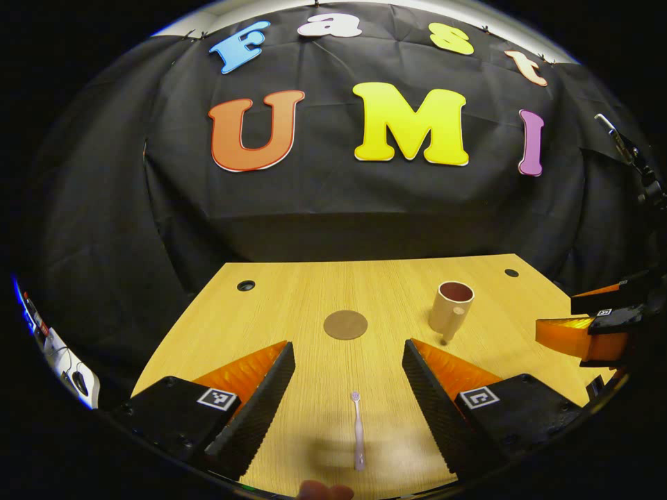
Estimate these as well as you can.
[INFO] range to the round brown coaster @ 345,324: 0.378 meters.
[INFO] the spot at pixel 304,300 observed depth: 0.460 meters.
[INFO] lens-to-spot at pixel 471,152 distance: 0.489 meters.
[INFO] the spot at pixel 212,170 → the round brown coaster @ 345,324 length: 0.588 meters.
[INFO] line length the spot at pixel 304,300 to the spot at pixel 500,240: 0.660 meters.
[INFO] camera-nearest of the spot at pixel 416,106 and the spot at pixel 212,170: The spot at pixel 416,106.
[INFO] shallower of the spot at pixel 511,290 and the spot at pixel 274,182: The spot at pixel 511,290.
